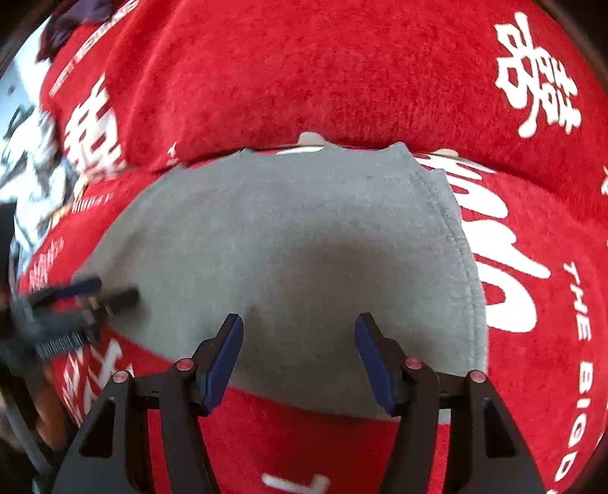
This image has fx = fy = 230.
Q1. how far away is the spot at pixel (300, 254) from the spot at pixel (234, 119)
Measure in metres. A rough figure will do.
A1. 0.24

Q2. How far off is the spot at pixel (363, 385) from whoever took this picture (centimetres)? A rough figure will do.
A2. 12

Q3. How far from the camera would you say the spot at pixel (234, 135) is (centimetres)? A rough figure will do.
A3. 31

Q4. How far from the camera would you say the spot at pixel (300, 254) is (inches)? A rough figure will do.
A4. 7

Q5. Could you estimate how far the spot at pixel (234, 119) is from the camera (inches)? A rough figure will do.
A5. 11

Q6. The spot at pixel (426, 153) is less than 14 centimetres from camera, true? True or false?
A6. false

